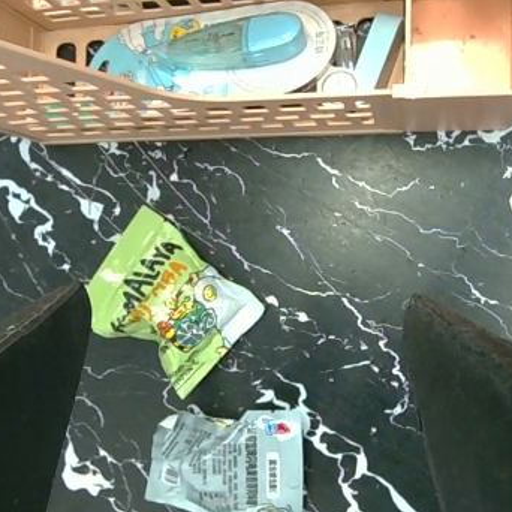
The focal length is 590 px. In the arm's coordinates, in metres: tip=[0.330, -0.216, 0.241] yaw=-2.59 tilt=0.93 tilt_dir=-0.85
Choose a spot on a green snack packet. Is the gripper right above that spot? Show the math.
Green snack packet: pixel (151, 292)
Spot straight below the gripper: (329, 276)
Offset right in the picture ≈ -0.112 m
Offset up in the picture ≈ -0.011 m
Picture right, in the arm's axes = (cos(yaw), sin(yaw)) = (cos(-2.59), sin(-2.59)) = (-0.852, -0.524)
Picture up, in the arm's axes = (-sin(yaw), cos(yaw)) = (0.524, -0.852)
Move = offset right * picture right + offset up * picture up = -0.112 * (-0.852, -0.524) + (-0.011) * (0.524, -0.852) = (0.090, 0.068) m
Goal = tip + move = (0.330, -0.216) + (0.090, 0.068) = (0.420, -0.148) m
Distance to move = sqrt(0.090^2 + 0.068^2) = 0.113 m
Lined up (within 0.02 m)? 0.113 >= 0.02, so no
